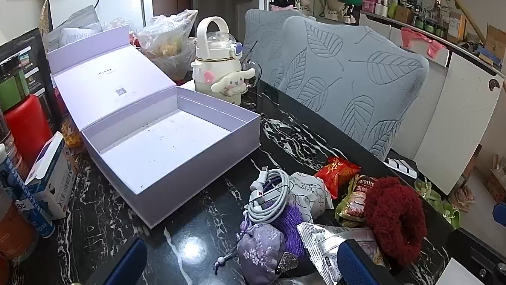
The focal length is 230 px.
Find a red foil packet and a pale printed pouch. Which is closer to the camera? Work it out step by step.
Red foil packet: pixel (337, 171), depth: about 28.9 cm
Pale printed pouch: pixel (310, 192), depth: about 23.2 cm
Depths: 23.2 < 28.9
Answer: pale printed pouch
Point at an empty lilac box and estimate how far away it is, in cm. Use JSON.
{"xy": [169, 143], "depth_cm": 38.7}
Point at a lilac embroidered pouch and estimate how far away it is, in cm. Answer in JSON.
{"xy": [263, 256], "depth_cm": 18.5}
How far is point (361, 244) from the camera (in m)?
0.180
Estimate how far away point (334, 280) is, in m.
0.164
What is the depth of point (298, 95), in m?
0.607
